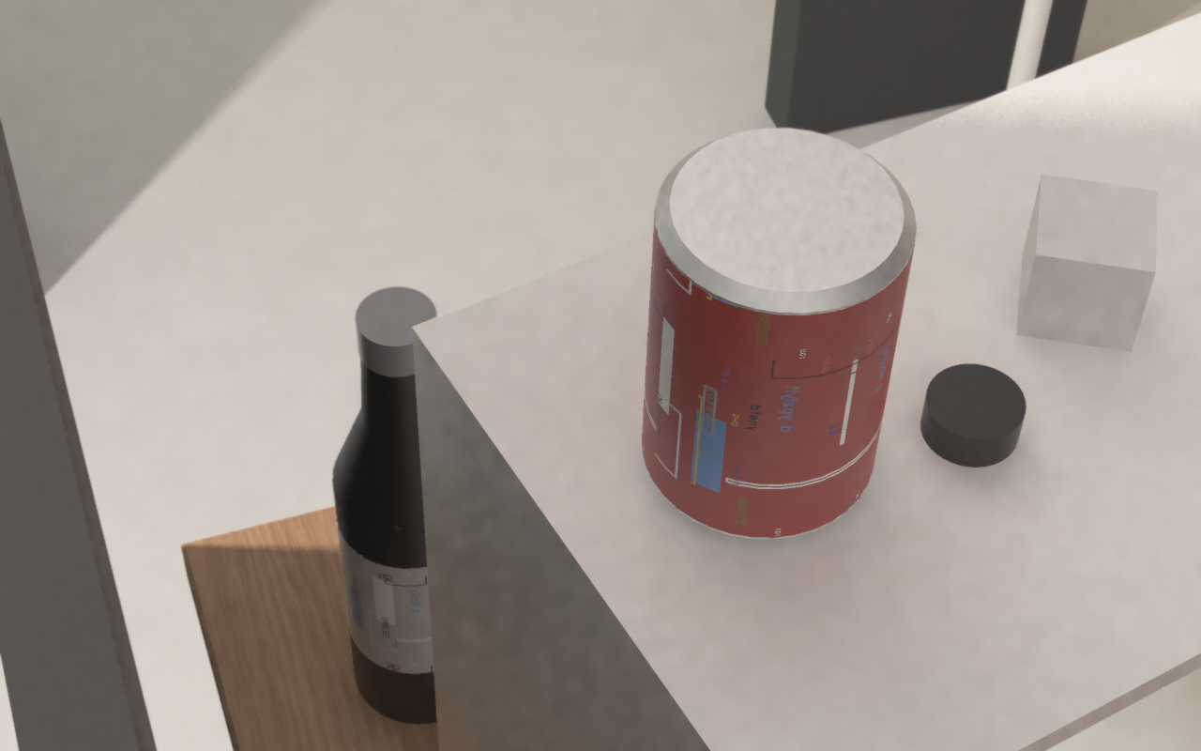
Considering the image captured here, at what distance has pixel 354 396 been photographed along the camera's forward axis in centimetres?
229.7

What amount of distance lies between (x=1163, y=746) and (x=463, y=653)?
0.323m

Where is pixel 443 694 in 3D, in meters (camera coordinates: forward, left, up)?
(0.883, 0.064, -0.129)

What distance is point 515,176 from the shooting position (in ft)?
8.278

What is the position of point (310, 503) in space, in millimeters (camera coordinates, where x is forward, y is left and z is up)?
(2202, 294, -130)

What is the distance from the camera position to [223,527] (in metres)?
2.180

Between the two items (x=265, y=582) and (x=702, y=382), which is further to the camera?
(x=265, y=582)

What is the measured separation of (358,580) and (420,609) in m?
0.028

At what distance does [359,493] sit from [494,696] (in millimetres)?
99

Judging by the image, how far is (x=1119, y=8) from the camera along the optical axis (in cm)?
274.9

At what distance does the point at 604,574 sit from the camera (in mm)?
662

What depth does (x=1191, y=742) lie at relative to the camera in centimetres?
94.5

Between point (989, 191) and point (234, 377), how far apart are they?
1.623 meters

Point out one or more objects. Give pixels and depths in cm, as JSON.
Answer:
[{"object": "cap", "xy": [972, 415], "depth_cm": 68.9}, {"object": "can", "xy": [772, 329], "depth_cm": 59.6}]

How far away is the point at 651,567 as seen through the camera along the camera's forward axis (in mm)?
664

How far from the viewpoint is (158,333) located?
2.350 metres

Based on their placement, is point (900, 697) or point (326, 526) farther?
point (326, 526)

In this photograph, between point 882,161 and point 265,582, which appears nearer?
point 882,161
